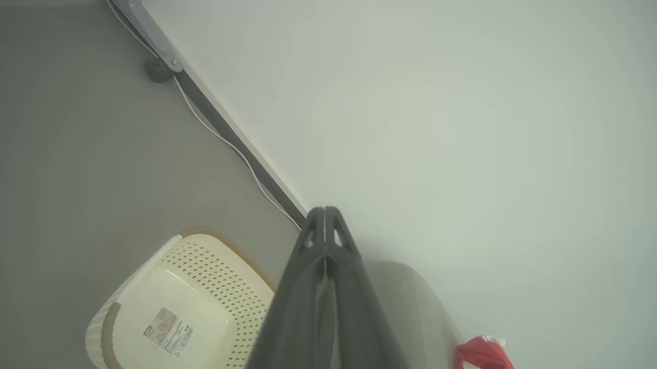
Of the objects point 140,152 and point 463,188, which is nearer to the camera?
point 140,152

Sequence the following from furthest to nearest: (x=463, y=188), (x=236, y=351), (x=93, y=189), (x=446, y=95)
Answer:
(x=463, y=188), (x=446, y=95), (x=236, y=351), (x=93, y=189)

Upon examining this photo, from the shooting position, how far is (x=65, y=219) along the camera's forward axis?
14.85 inches

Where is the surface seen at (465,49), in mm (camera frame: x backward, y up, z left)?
(-510, 264, -283)

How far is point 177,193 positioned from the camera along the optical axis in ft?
1.807

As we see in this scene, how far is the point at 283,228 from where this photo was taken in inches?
31.84

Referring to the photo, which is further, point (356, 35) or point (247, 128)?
point (247, 128)

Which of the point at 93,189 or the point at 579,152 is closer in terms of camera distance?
the point at 93,189

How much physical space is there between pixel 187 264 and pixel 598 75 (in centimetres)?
88.4

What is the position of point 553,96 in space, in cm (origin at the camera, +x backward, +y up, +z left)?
(-51.8, 17.2, -47.9)

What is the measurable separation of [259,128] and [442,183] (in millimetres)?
535

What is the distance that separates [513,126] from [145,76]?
877 millimetres

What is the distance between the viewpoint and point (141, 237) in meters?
0.458

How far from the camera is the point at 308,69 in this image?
0.599 metres

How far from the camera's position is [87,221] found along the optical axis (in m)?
0.399

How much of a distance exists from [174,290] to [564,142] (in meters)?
0.888

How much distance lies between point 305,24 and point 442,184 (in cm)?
53.4

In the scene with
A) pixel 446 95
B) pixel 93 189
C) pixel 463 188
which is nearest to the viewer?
pixel 93 189

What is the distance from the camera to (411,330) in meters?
0.565

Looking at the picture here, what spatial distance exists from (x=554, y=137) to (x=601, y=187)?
201mm

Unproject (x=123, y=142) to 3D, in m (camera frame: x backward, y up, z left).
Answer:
(-0.498, 0.071, 0.411)

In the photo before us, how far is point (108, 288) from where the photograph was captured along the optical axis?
1.266 feet

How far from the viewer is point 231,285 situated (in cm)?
48.7
